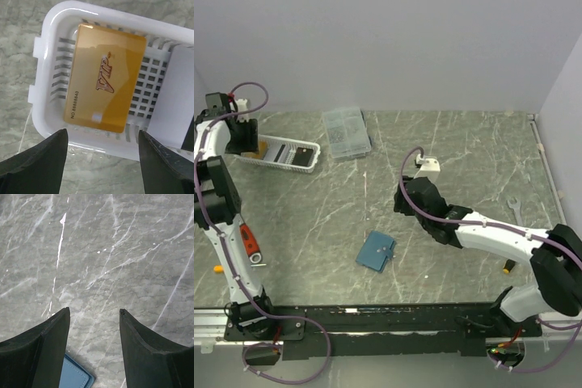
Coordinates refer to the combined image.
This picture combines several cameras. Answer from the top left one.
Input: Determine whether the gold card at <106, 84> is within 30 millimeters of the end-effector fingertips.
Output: no
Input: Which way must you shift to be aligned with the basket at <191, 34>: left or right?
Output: right
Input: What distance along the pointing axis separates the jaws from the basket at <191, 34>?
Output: 4.8 centimeters
